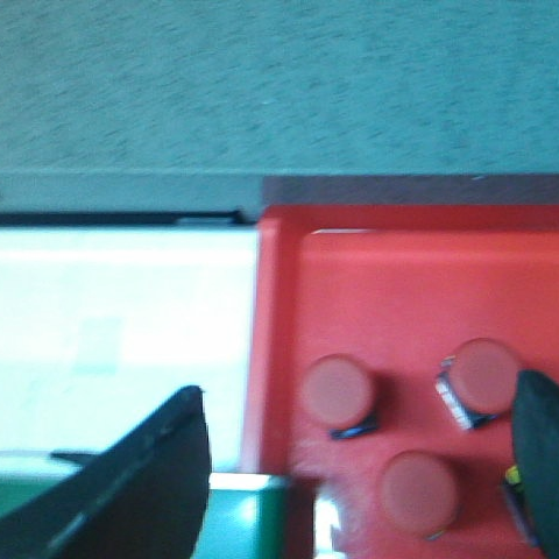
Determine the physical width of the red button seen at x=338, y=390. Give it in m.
0.037
